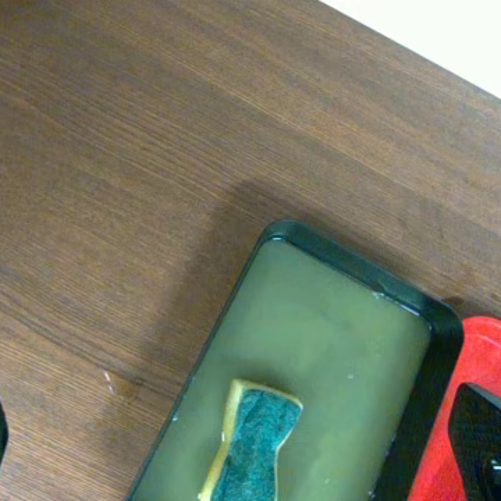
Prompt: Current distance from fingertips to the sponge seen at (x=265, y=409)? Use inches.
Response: approx. 10.3 in

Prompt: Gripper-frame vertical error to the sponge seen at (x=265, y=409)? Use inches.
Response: down 7.3 in

